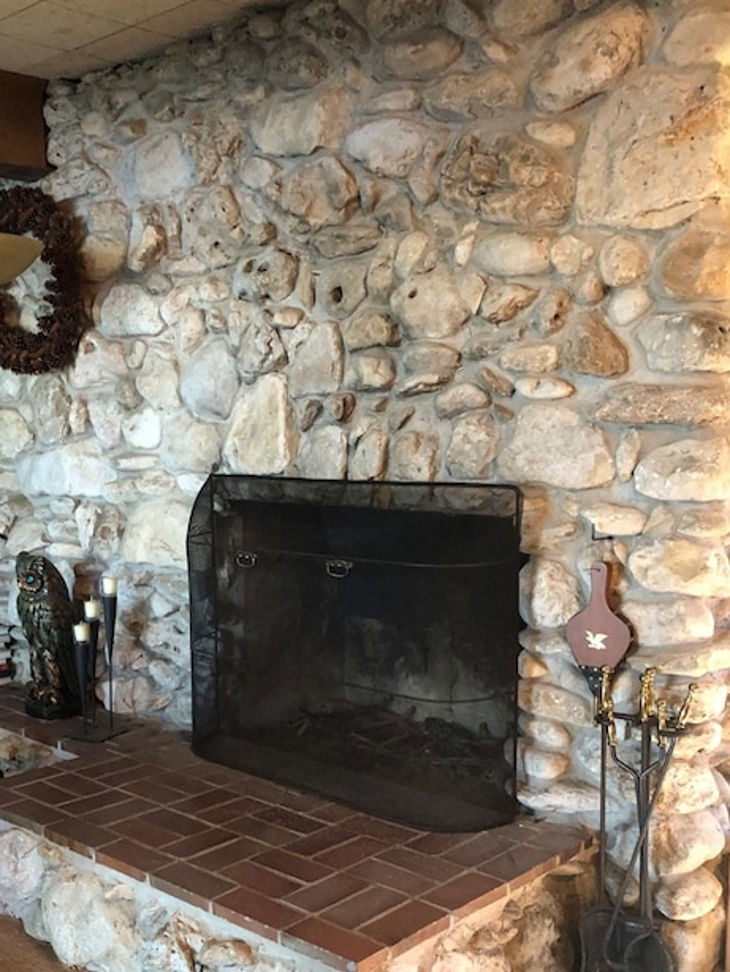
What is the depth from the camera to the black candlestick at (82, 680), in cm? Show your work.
Edge pixels: (83, 621), (83, 724)
Physical size parallel to the image plane ≈ 29.1 cm
Size in the image = 724 - 621 = 103 px
Focal length ≈ 1080 px
Distance = focal length × physical size / size in the image = 1080 × 29.1 / 103 = 305.1 cm
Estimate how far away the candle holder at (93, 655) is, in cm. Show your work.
Edge pixels: (92, 598), (92, 718)
Physical size parallel to the image plane ≈ 34.6 cm
Size in the image = 718 - 598 = 120 px
Distance = focal length × physical size / size in the image = 1080 × 34.6 / 120 = 311.4 cm
